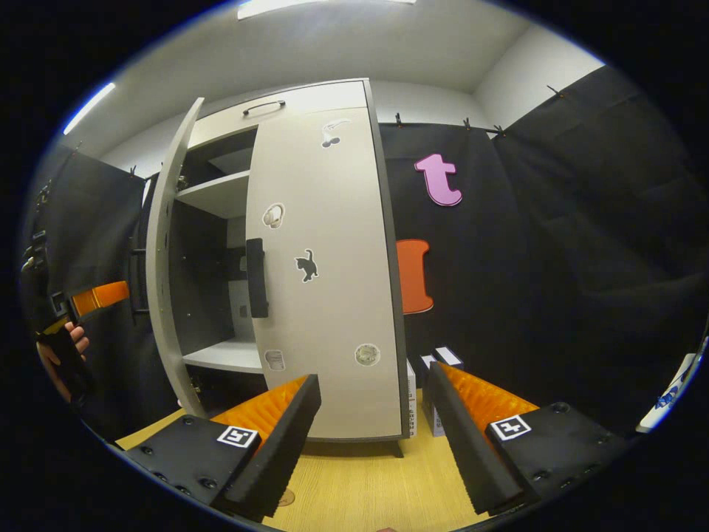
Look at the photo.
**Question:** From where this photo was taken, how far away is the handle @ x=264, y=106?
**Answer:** 45.1 cm

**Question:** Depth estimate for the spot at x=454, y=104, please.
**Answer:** 110.2 cm

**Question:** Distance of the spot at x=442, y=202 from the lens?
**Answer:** 91.0 cm

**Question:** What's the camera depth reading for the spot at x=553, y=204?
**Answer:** 68.2 cm

